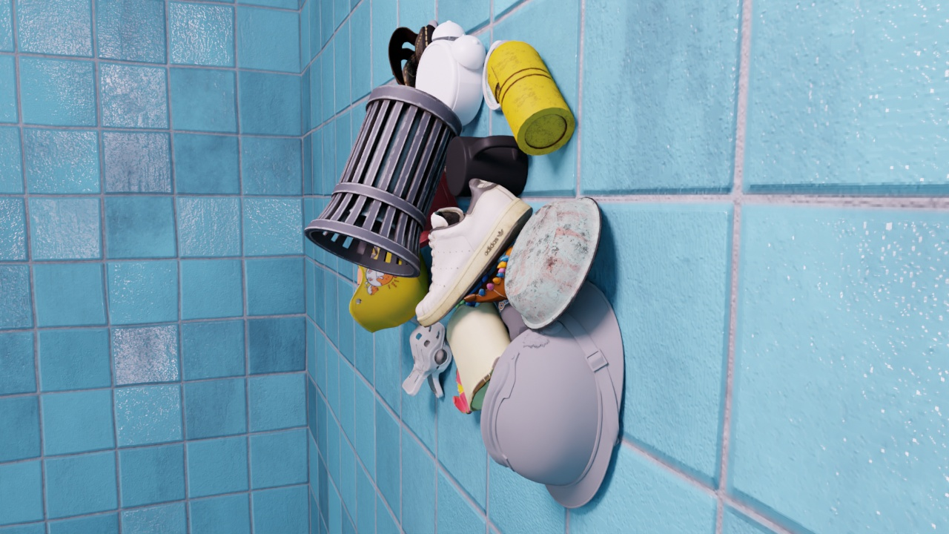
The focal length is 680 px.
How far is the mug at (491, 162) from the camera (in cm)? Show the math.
Edge pixels: (445, 165), (528, 165)
Physical size across the view ≈ 10.8 cm
Size in pixels = 528 - 445 = 83 px
Depth = focal length × physical size / size in pixels = 680 × 10.8 / 83 = 88.5 cm
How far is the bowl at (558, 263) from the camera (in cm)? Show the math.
Edge pixels: (590, 198), (526, 326)
Physical size across the view ≈ 15.6 cm
Size in pixels = √((590 - 526)² + (326 - 198)²) = 143 px
Depth = focal length × physical size / size in pixels = 680 × 15.6 / 143 = 74.2 cm
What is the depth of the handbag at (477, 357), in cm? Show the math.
Edge pixels: (466, 305), (477, 410)
Physical size across the view ≈ 14.3 cm
Size in pixels = √((477 - 466)² + (410 - 305)²) = 106 px
Depth = focal length × physical size / size in pixels = 680 × 14.3 / 106 = 91.7 cm
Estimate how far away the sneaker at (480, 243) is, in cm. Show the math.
Edge pixels: (523, 201), (418, 323)
Physical size across the view ≈ 21.0 cm
Size in pixels = √((523 - 418)² + (323 - 201)²) = 161 px
Depth = focal length × physical size / size in pixels = 680 × 21.0 / 161 = 88.7 cm
